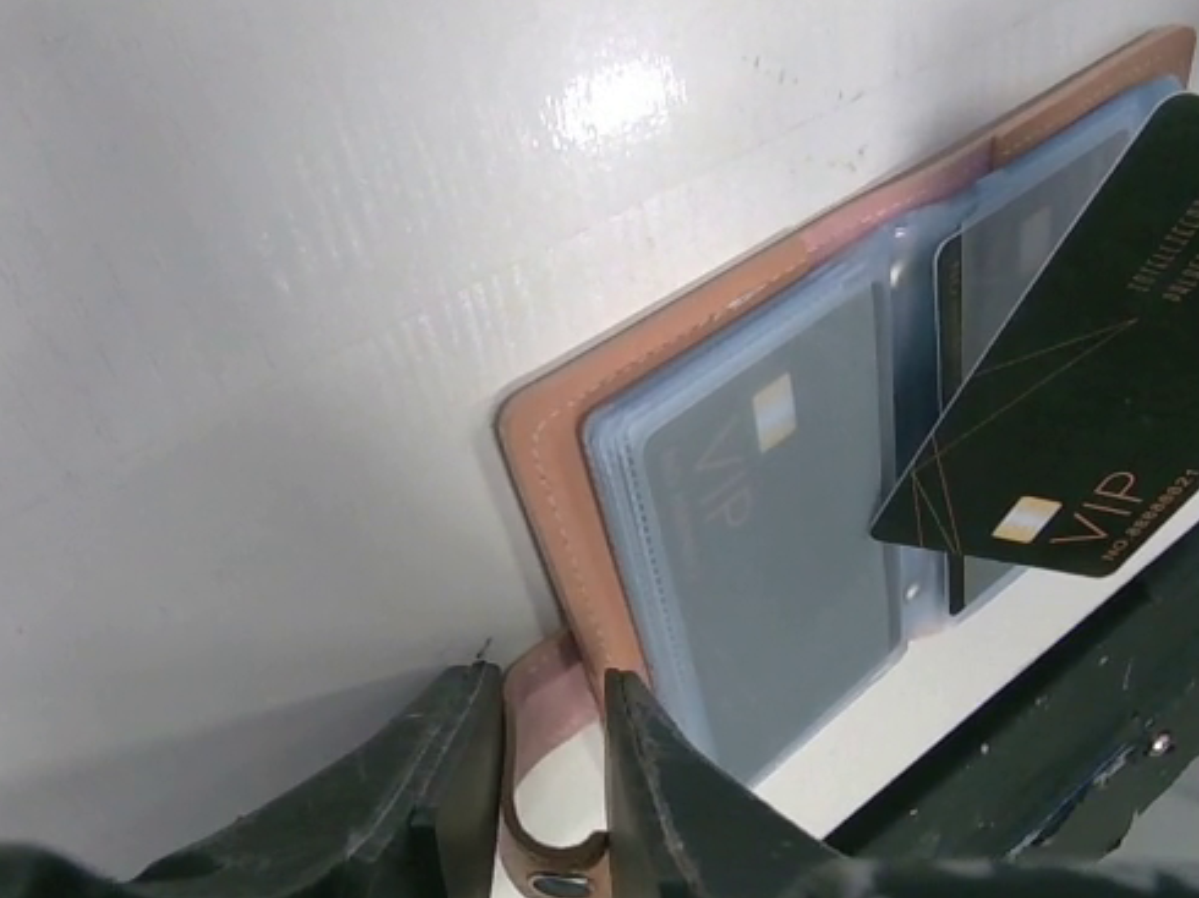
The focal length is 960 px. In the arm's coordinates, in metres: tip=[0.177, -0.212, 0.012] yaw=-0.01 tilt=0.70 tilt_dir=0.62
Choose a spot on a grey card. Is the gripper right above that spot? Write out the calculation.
Grey card: pixel (749, 529)
Going straight down, the gripper lands at: (531, 665)
Error right in the image: about 0.041 m
Error up in the image: about 0.014 m
Image right, in the arm's axes = (cos(yaw), sin(yaw)) = (cos(-0.01), sin(-0.01)) = (1.000, -0.010)
Image up, in the arm's axes = (-sin(yaw), cos(yaw)) = (0.010, 1.000)
Move = error right * image right + error up * image up = 0.041 * (1.000, -0.010) + 0.014 * (0.010, 1.000) = (0.041, 0.014) m
Target = tip + move = (0.177, -0.212) + (0.041, 0.014) = (0.218, -0.198) m
Distance to move = sqrt(0.041^2 + 0.014^2) = 0.043 m
Lined up (within 0.02 m)? 0.043 >= 0.02, so no
